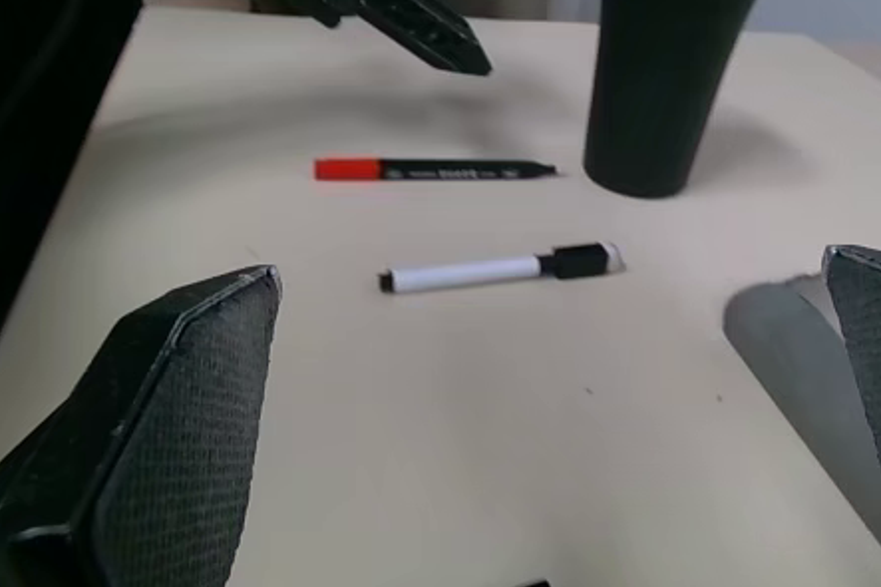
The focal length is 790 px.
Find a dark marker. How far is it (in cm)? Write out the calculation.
Pixel: (434, 168)
Opposite edges: (315, 170), (555, 170)
Size in pixels = 555 - 315 = 240 px
True size ~ 13.0 cm
Depth = focal length * true size / size in pixels = 790 * 13.0 / 240 = 42.8 cm
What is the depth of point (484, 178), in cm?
42.5
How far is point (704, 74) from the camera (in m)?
0.397
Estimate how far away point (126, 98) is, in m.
0.468
